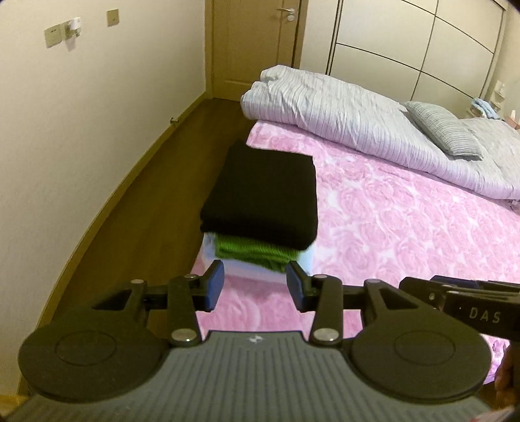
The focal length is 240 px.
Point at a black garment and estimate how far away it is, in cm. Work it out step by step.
Position in the image: (262, 197)
Edges: (214, 185), (316, 204)
Span in pixels = √((316 − 214)² + (204 − 185)²) = 104 px
Real span ≈ 20.5 cm
Depth = focal length × real span / span in pixels = 240 × 20.5 / 104 = 47.3 cm
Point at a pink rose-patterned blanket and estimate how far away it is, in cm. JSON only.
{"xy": [390, 221], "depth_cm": 68.0}
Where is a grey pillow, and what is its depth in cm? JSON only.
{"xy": [441, 126], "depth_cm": 87.3}
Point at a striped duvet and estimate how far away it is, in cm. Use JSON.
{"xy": [347, 115], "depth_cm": 87.7}
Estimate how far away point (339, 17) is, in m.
1.538
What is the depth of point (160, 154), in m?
1.678
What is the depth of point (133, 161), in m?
1.435
